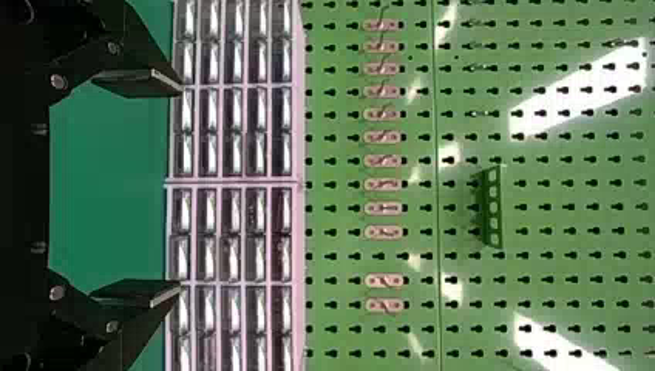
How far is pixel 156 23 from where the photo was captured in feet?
1.76

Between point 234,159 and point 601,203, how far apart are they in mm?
739

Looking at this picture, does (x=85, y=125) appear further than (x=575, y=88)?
No

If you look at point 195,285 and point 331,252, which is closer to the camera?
point 195,285

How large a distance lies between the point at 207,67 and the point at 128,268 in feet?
1.14

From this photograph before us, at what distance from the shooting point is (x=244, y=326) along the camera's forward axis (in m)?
0.54

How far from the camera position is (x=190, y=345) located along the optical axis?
0.54 meters

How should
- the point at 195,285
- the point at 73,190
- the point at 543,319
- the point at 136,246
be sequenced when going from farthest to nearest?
the point at 543,319, the point at 195,285, the point at 136,246, the point at 73,190

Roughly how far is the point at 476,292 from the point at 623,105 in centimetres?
50.3

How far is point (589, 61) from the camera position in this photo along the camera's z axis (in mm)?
705

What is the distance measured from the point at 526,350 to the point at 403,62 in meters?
0.65

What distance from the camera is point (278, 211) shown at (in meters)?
0.56

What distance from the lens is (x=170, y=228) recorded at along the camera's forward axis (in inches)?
21.80

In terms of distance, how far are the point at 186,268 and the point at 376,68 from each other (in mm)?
541

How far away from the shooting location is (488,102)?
70.5 centimetres

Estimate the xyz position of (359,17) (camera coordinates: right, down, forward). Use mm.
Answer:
(66, -373, 725)

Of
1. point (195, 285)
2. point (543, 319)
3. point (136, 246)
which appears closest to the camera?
point (136, 246)

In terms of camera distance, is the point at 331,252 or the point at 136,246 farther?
the point at 331,252

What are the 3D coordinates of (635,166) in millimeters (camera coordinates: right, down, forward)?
(638, -47, 687)

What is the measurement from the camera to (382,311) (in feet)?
2.23

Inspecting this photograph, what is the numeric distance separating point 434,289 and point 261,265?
0.36m

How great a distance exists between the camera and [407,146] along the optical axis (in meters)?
0.70

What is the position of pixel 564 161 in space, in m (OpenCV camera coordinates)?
(0.505, -0.058, 0.708)
